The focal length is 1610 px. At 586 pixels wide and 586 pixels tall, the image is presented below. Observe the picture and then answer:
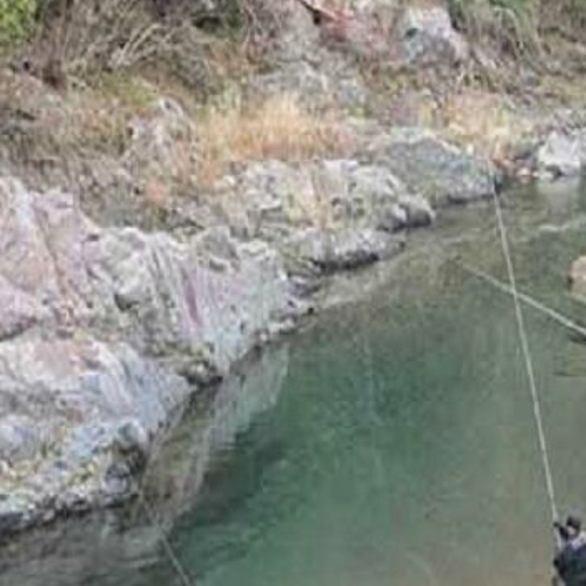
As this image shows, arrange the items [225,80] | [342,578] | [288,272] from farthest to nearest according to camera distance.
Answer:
1. [225,80]
2. [288,272]
3. [342,578]

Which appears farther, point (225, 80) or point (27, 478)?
point (225, 80)

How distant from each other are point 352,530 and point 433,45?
2198cm

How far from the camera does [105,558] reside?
17239mm

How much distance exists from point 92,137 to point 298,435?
924 centimetres

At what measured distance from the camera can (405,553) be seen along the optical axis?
17123mm

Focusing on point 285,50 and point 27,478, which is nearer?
point 27,478

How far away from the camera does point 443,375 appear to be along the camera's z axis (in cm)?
2273

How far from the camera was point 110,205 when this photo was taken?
2687 cm

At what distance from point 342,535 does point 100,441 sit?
3097mm

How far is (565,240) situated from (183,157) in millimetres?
7093

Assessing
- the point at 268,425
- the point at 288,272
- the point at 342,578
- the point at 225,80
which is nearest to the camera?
the point at 342,578

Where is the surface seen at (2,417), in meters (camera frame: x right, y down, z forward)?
(-3.29, 1.40, 18.49)

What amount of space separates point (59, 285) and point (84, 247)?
945mm

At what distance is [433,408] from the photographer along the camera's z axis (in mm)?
21413

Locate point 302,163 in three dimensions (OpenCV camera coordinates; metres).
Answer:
(0.17, -2.40, 29.92)

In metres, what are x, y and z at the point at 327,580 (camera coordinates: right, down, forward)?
(0.35, 2.91, 16.62)

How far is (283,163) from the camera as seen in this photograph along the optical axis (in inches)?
1169

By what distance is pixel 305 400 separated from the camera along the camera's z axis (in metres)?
21.8

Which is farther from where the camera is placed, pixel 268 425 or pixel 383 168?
pixel 383 168

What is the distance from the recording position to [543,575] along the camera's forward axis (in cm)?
1649

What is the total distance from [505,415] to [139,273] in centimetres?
522

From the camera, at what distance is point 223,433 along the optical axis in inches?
817
